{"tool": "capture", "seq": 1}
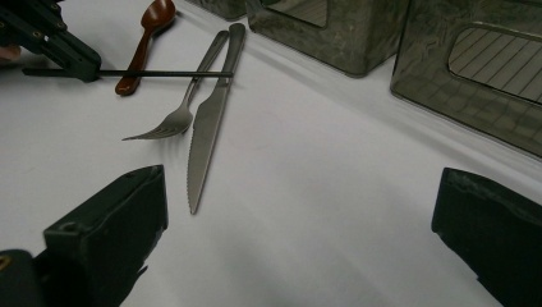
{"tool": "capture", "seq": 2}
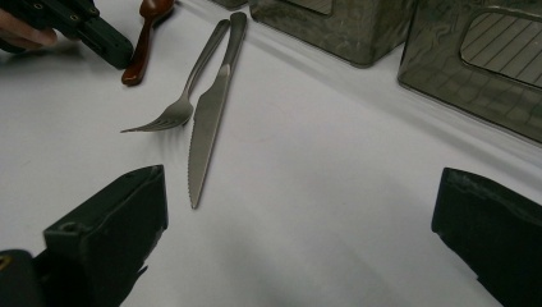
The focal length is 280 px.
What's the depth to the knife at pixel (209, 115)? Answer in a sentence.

From the viewpoint of this photo, the knife at pixel (209, 115) is 19.8cm away.

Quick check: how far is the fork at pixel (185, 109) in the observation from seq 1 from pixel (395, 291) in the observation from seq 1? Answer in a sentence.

The 3D distance between the fork at pixel (185, 109) in the observation from seq 1 and pixel (395, 291) in the observation from seq 1 comes to 18.4cm.

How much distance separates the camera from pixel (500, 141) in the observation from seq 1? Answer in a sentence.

Along the camera's viewing axis, pixel (500, 141) in the observation from seq 1 is 16.3cm out.

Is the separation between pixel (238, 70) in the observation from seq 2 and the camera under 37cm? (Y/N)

Y.

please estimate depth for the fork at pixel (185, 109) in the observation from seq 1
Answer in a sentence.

The distance between the lens and the fork at pixel (185, 109) in the observation from seq 1 is 22.1cm.

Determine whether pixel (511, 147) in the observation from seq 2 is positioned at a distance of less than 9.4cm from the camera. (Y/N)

N.

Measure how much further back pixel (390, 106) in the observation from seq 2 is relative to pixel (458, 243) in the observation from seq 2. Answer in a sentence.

Seen from the camera, pixel (390, 106) in the observation from seq 2 lies further off than pixel (458, 243) in the observation from seq 2 by about 10.5cm.

